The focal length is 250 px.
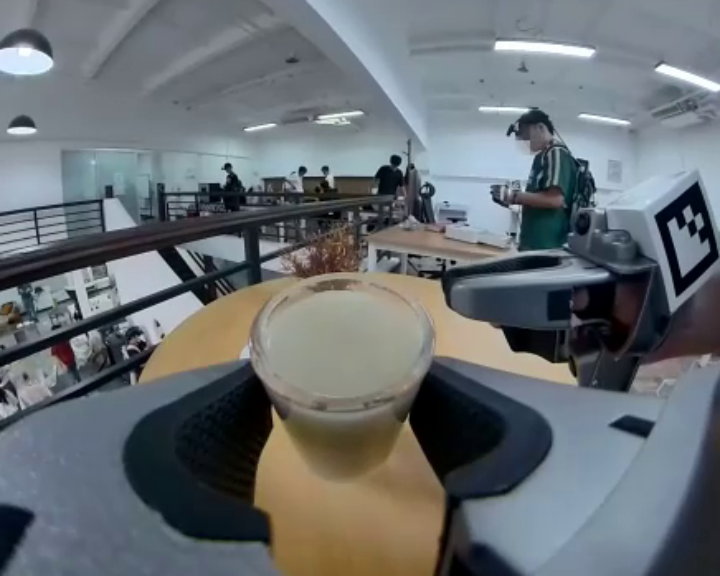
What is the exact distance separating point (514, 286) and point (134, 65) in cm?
634.1

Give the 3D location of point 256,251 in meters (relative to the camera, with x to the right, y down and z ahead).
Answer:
(-0.459, -0.152, 1.047)

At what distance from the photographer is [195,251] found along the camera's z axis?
4.816 meters

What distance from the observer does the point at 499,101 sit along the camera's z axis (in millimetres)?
4342

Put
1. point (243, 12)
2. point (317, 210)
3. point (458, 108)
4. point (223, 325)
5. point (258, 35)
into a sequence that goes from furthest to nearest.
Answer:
point (458, 108) > point (258, 35) > point (243, 12) > point (317, 210) > point (223, 325)

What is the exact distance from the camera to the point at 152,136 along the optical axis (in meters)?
3.935

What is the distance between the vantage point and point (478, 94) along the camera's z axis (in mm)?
4436

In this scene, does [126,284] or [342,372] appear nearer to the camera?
[342,372]

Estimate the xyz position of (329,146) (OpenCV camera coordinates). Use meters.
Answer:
(-0.788, -3.756, 5.885)

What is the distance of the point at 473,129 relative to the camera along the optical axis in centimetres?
511.3

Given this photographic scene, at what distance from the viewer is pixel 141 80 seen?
294.4 cm

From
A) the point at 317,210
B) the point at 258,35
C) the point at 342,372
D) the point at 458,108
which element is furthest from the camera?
the point at 458,108

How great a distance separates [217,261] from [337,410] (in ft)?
18.591

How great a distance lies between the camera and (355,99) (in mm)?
5063

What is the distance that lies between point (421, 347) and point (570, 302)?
10.3 cm

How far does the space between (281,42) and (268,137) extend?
3583 millimetres

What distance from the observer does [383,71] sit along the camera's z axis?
207.2 cm

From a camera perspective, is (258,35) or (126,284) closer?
(258,35)

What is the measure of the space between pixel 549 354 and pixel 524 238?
1634 millimetres

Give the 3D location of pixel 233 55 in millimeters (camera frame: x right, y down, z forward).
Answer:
(-2246, -4064, 2903)

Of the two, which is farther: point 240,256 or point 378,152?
point 378,152

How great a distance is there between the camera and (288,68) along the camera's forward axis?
356.6 centimetres

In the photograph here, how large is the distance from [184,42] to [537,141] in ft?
16.781
